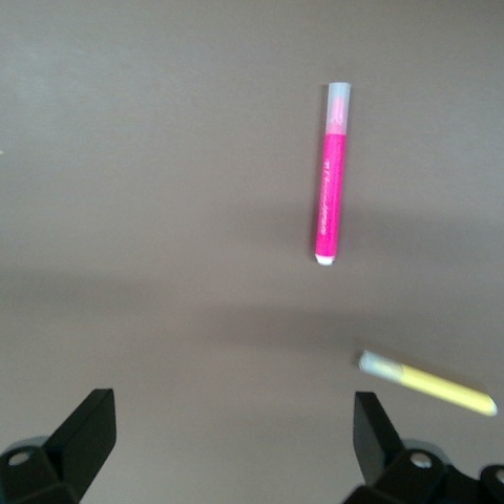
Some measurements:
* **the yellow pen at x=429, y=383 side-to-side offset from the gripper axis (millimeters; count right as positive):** +152
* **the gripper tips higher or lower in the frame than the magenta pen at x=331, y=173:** lower
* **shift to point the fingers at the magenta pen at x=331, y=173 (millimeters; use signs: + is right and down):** [+60, -102]
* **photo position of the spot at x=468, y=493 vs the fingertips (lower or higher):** lower
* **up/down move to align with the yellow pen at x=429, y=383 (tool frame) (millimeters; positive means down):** +72
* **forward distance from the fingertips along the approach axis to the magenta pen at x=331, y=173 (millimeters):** 147
